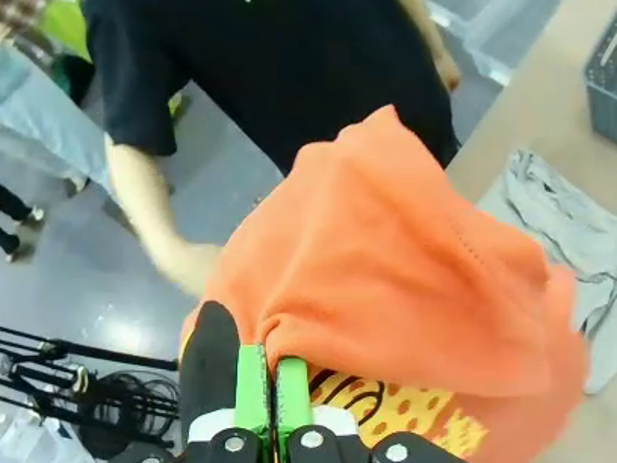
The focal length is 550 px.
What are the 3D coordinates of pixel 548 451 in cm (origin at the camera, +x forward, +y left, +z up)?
(62.7, -31.5, -28.4)

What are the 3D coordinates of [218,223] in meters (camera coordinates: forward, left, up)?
(2.164, 0.357, 0.033)

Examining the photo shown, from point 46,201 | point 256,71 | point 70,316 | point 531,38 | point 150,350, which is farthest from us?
point 46,201

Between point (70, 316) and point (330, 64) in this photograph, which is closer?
point (330, 64)

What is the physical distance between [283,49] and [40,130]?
1462mm

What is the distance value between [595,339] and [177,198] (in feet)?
6.42

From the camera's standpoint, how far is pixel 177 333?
2.06 m

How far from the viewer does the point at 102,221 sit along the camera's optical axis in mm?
2518

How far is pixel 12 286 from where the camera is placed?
2.67 metres

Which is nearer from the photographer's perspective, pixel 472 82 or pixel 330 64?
pixel 330 64

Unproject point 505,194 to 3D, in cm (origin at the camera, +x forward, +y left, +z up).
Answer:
(74.9, -28.3, 5.1)

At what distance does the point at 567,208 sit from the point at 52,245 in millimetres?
2563

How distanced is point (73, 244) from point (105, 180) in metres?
0.61

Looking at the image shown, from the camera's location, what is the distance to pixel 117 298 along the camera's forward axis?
2.28 meters

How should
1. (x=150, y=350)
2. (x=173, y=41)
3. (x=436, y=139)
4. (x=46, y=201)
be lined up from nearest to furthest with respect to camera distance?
(x=173, y=41) → (x=436, y=139) → (x=150, y=350) → (x=46, y=201)

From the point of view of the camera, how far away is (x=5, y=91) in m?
1.61

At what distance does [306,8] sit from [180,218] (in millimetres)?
1708

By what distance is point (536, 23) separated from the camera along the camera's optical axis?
1.87 meters

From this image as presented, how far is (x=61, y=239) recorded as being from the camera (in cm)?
261.1

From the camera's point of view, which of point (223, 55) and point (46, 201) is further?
point (46, 201)

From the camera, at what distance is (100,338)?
7.332 ft

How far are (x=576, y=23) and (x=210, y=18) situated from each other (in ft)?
2.07

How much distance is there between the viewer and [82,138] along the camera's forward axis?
1.94m
